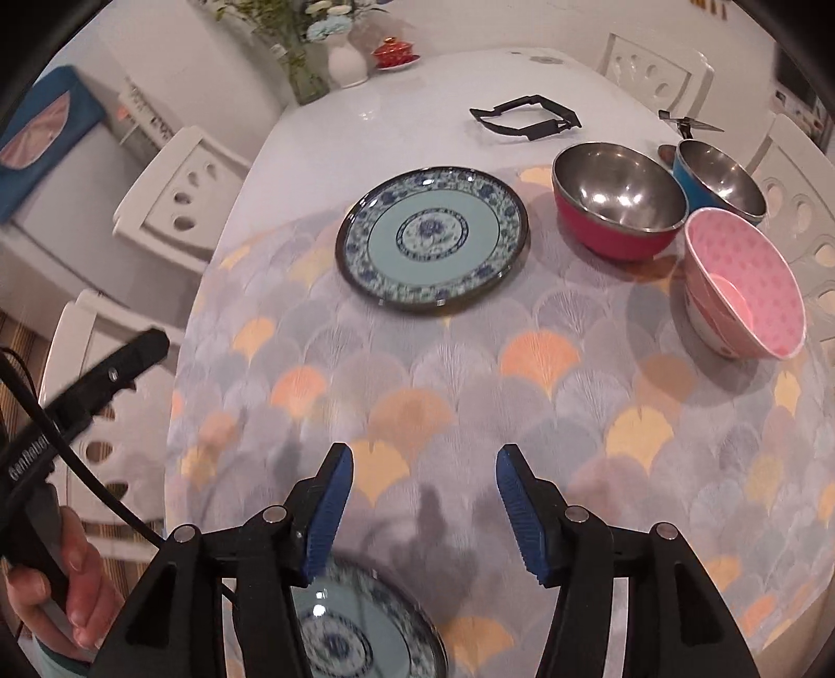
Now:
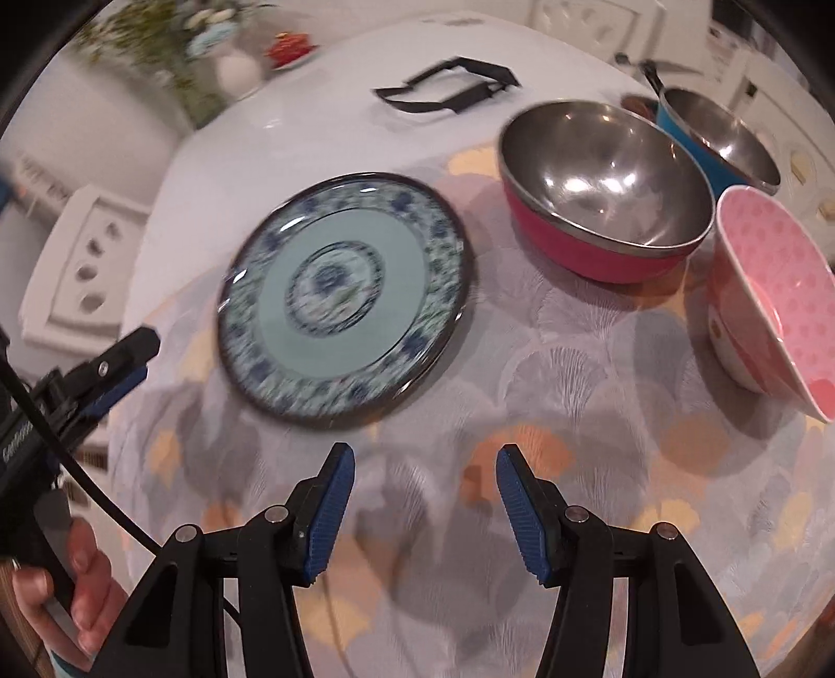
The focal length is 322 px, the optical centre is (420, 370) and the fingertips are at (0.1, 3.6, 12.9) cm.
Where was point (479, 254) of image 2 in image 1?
[533, 230]
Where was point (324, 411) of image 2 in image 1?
[417, 301]
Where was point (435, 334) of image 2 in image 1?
[499, 268]
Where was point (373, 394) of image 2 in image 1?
[454, 294]
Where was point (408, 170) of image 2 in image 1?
[491, 172]
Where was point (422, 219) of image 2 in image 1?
[499, 204]
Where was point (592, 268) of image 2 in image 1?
[604, 245]
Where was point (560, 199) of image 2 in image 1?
[589, 204]
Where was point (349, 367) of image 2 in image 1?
[437, 280]
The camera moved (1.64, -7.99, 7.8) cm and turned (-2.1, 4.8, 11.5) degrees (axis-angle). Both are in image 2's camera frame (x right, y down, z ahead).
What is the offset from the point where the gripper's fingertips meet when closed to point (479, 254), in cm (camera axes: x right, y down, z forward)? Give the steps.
Match in image 1: (533, 230)
Lens distortion: too large to triangulate
Depth by eye ≈ 17.8 cm
Right of the camera ≈ 3.5 cm
Down from the camera ≈ -6.8 cm
Offset = (right, down, depth) - fingertips = (3.5, -6.8, 17.8) - (0.1, 3.6, 12.9) = (3.4, -10.4, 4.9) cm
Between the fingers? no
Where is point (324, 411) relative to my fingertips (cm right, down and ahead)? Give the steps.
Match in image 1: (417, 301)
Lens distortion: small
Without the rotation = (417, 301) rotated by (2.1, -4.8, -11.5) degrees = (375, 293)
Disparity in y = 293 - 411 = -118 px
Pixels from centre = 293 - 370 = -77 px
Depth = (focal length · move down - pixels from centre · move ahead) / disparity = (322 · (-7.99) - (-77) · 7.8) / (-118) = (-2572.78 - (-600.6)) / (-118) = -1972.18 / (-118) = 16.7 cm
Right of the camera = (x - centre x) · depth / focal length = (324 - 420) · 16.7 / 322 = -5.0 cm
Down from the camera = (y - centre y) · depth / focal length = (411 - 370) · 16.7 / 322 = 2.1 cm
Offset = (right, down, depth) - fingertips = (-5.0, 2.1, 16.7) - (0.1, 3.6, 12.9) = (-5.1, -1.5, 3.8) cm
Between the fingers? no
